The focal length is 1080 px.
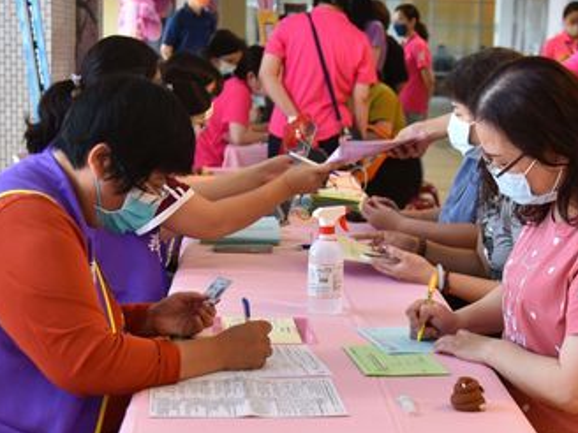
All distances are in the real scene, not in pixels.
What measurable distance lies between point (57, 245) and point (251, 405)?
0.39 metres

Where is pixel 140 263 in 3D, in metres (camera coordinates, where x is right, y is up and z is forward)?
(-0.37, -0.12, 2.68)

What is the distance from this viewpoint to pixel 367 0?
5367 mm

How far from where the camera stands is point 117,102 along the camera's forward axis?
1.77 meters

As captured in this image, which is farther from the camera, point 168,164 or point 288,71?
point 288,71

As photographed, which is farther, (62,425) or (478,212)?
(478,212)

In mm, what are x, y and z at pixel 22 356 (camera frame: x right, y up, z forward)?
(-427, -224, 1755)

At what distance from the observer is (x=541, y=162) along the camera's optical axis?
183 cm

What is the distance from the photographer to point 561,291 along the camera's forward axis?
71.0 inches

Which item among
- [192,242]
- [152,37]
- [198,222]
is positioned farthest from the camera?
[152,37]

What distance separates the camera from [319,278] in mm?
2284

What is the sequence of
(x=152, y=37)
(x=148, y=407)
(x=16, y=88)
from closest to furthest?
1. (x=148, y=407)
2. (x=16, y=88)
3. (x=152, y=37)

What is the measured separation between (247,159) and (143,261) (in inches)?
122

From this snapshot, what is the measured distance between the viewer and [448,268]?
287 centimetres

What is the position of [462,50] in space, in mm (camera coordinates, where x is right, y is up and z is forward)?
(4215, 4047, 25966)

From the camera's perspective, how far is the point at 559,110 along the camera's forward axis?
179cm

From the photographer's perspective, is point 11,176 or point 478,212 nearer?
point 11,176

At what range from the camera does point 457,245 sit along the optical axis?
10.1 ft

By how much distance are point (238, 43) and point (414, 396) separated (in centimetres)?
542

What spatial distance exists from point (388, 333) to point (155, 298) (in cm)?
80

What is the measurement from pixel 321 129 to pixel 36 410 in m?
3.54

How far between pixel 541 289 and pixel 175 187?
2.50 feet

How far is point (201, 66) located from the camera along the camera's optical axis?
188 inches
